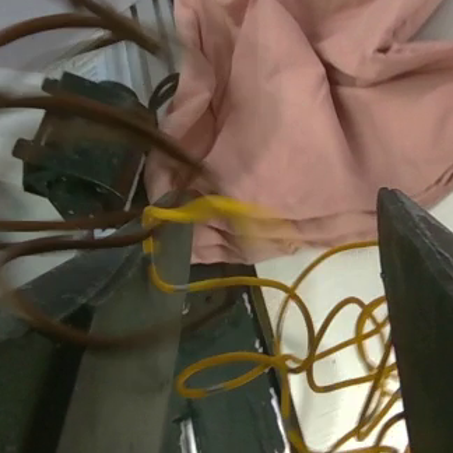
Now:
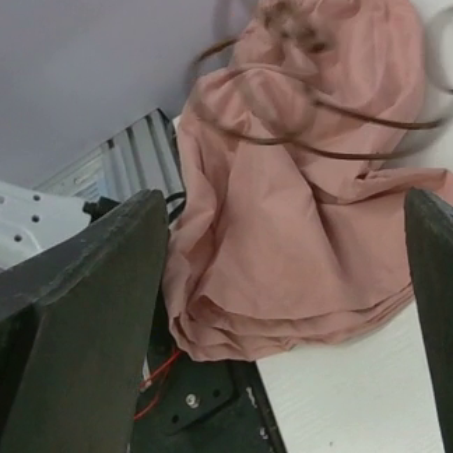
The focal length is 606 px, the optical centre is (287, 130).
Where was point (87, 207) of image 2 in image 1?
[47, 84]
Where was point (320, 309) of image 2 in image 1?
[328, 209]
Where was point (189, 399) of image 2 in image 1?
[179, 304]
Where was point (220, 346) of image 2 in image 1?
[214, 247]
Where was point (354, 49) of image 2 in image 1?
out of view
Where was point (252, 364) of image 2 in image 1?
[250, 267]
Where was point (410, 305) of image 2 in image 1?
[436, 207]
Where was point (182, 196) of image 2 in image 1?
[175, 77]
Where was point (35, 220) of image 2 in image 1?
out of view
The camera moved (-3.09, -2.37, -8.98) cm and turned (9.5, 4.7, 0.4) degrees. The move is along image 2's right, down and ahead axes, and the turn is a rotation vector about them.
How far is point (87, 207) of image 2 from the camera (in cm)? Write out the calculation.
In image 1: (47, 84)
Lens distortion: small
Without the rotation = (47, 84) rotated by (-9.5, -4.7, -0.4) degrees = (-13, 187)
Disparity in x = -13 − 87 = -100 px
Pixels from centre = -13 − 287 = -300 px
Depth = (focal length × move right − pixels from centre × move ahead) ÷ disparity = (606 × (-3.09) − (-300) × (-8.98)) ÷ (-100) = (-1872.54 − 2694) ÷ (-100) = -4566.54 ÷ (-100) = 45.7 cm
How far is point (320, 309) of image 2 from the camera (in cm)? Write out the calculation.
In image 1: (328, 209)
Lens distortion: small
Without the rotation = (328, 209) rotated by (-9.5, -4.7, -0.4) degrees = (280, 314)
Disparity in x = 280 − 320 = -40 px
Pixels from centre = 280 − 287 = -7 px
Depth = (focal length × move right − pixels from centre × move ahead) ÷ disparity = (606 × (-3.09) − (-7) × (-8.98)) ÷ (-40) = (-1872.54 − 62.86) ÷ (-40) = -1935.4 ÷ (-40) = 48.4 cm
